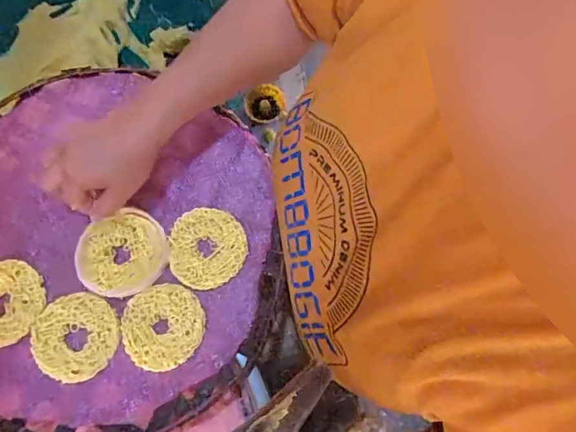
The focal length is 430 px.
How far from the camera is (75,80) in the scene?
0.481m

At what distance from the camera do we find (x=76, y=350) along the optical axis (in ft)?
1.366

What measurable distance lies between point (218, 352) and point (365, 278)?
20.2cm

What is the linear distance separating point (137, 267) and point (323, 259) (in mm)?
209

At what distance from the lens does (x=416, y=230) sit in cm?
24.9

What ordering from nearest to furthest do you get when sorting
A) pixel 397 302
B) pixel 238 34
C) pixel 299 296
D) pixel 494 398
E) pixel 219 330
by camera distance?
pixel 494 398
pixel 397 302
pixel 299 296
pixel 238 34
pixel 219 330

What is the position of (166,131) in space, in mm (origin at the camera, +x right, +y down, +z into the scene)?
(-113, -78, 404)

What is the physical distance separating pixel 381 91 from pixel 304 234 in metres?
0.125

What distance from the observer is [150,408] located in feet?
1.345

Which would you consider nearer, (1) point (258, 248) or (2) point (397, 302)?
(2) point (397, 302)

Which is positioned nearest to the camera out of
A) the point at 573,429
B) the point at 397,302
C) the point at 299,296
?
the point at 573,429

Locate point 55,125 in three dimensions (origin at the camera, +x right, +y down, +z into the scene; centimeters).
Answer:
(-25.4, -9.9, 47.5)

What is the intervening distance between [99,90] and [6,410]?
1.091 feet

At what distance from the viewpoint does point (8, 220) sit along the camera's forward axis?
45.0 cm

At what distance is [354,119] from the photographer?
29.0cm

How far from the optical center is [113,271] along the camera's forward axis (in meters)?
0.431

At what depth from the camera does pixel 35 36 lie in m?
0.679

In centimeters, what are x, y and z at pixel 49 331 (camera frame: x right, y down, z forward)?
(-23.0, 11.1, 41.9)

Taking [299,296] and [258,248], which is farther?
[258,248]

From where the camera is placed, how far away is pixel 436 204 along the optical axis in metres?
0.238

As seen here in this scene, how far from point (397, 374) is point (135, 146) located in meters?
0.296

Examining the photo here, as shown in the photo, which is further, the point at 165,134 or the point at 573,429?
the point at 165,134

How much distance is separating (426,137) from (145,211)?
0.306 m
